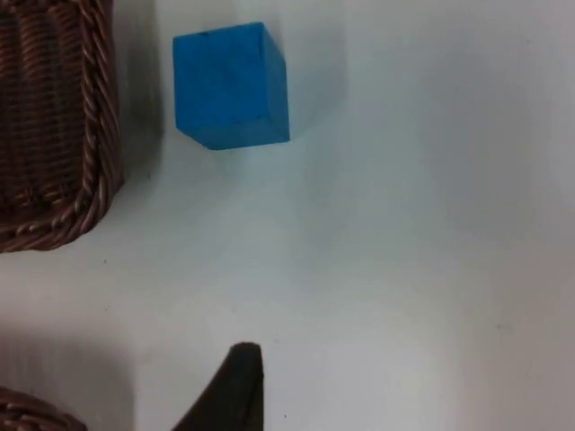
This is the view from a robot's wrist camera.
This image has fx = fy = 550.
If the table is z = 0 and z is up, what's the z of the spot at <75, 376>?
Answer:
approx. 0.0in
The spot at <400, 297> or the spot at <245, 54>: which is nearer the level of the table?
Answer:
the spot at <400, 297>
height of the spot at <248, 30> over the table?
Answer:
approx. 1.9in
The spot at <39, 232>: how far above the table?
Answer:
approx. 2.6in
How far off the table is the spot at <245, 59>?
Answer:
approx. 2.0in
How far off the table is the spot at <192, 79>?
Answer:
approx. 2.0in
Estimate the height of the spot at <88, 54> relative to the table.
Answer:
approx. 2.7in
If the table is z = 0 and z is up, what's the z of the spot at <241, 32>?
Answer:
approx. 1.9in
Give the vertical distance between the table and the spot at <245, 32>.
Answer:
approx. 1.9in
